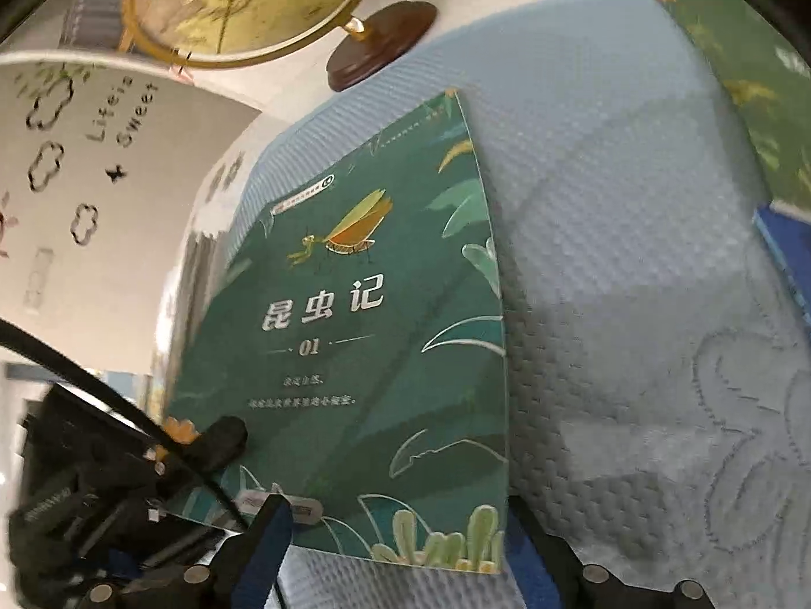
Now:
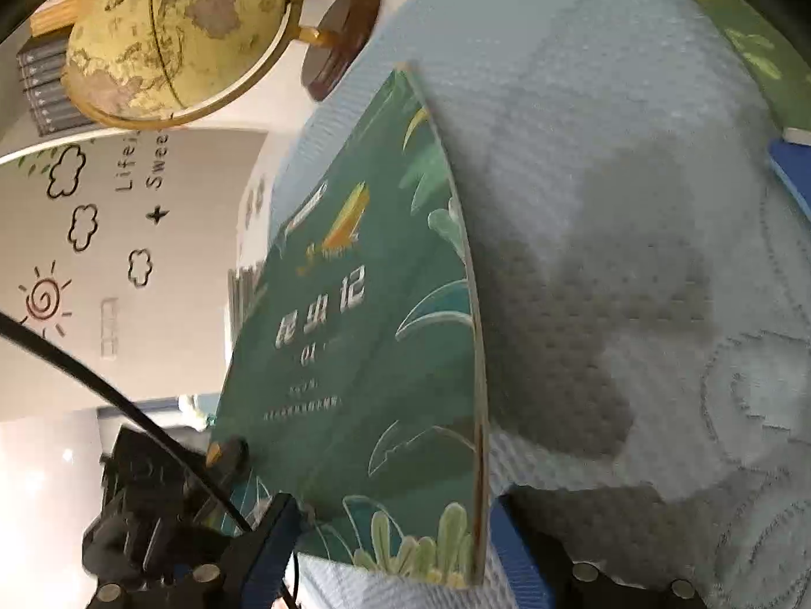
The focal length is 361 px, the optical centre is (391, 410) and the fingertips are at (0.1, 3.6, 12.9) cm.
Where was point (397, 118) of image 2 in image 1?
[437, 139]
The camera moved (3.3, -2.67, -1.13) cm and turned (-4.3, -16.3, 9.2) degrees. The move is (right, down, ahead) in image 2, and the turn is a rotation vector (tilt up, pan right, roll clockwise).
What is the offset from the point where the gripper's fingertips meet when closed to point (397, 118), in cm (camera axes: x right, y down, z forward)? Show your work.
Same point in image 1: (437, 139)
Lens distortion: large, but it has little effect on this depth
Corrected for the turn = (437, 139) rotated by (4.3, 16.3, -9.2) degrees = (500, 61)
Parallax in x = 500 - 397 = 103 px
Pixels from centre = 500 - 391 = 109 px
Depth = (focal length * move right - pixels from centre * move ahead) / parallax = (361 * 3.3 - 109 * (-1.13)) / 103 = (1191.3 - (-123.17)) / 103 = 1314.47 / 103 = 12.8 cm
Right of the camera ≈ 0.3 cm
Down from the camera ≈ -13.7 cm
From the fingertips = (right, down, depth) - fingertips = (0.3, -13.7, 12.8) - (0.1, 3.6, 12.9) = (0.2, -17.3, -0.1) cm
If I closed now, would that point be between the fingertips? no
